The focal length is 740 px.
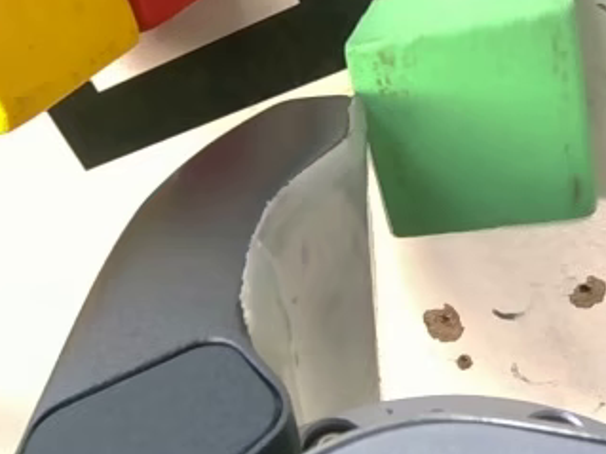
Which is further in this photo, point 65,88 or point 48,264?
point 48,264

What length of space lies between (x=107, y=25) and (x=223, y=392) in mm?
78

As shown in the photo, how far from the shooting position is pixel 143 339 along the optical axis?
0.258 ft

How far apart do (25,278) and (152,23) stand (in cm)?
13.0

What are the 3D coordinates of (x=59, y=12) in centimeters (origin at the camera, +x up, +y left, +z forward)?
(3.3, 3.8, 11.6)

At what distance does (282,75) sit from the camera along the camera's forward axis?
18.0 centimetres

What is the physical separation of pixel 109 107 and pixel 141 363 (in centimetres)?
13.5

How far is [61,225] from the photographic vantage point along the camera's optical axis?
0.225 metres

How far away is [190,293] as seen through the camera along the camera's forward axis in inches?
3.24

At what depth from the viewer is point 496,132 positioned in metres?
0.120

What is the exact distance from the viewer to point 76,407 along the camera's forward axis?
7.4 cm

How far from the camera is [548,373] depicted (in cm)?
20.7

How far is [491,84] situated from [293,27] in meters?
0.067

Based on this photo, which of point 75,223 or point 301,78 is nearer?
point 301,78

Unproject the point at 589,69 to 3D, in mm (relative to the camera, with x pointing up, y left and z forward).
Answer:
(35, -64, 158)

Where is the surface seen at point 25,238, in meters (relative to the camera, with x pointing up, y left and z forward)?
(-0.003, 0.084, 0.232)

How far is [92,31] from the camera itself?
0.401 feet

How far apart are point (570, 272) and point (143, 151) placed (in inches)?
4.62

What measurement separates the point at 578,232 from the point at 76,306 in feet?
0.506

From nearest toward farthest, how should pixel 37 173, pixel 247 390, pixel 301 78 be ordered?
pixel 247 390
pixel 301 78
pixel 37 173

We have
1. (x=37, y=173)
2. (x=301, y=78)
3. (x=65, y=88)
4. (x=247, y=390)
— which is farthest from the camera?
(x=37, y=173)

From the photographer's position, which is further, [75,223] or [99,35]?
[75,223]

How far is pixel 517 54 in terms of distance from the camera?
11.5 cm
